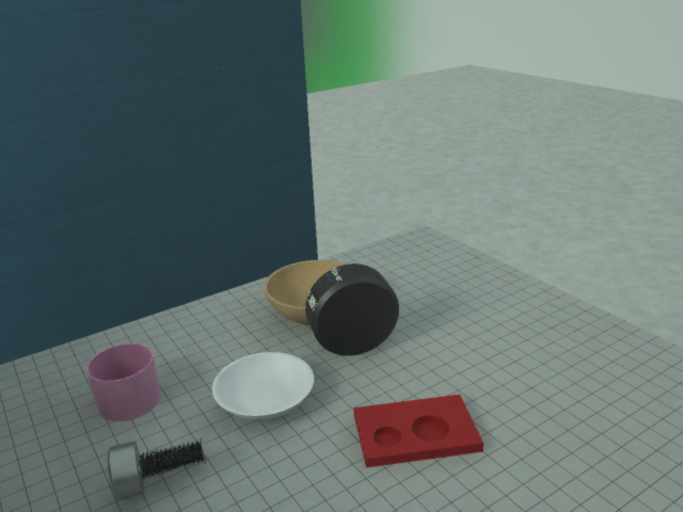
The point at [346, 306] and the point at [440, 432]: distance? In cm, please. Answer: 14.0
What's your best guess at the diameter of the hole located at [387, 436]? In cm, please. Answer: 2.2
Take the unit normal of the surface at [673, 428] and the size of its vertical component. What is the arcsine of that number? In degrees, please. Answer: 90
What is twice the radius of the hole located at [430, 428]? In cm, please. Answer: 3.0
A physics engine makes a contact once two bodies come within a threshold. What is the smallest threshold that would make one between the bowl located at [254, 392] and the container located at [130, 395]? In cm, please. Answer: 5.1
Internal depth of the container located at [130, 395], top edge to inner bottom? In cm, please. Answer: 3.5
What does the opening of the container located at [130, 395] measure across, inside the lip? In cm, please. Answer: 5.2
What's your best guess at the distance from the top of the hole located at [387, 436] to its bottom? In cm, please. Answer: 0.6
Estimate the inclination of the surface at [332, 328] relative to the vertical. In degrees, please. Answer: 0
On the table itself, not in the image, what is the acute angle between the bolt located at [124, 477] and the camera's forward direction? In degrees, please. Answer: 73
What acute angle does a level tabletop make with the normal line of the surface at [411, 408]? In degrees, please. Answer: 90
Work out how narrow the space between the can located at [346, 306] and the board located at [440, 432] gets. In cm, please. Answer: 7.8
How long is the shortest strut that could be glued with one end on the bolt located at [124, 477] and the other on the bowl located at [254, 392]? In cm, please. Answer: 3.6
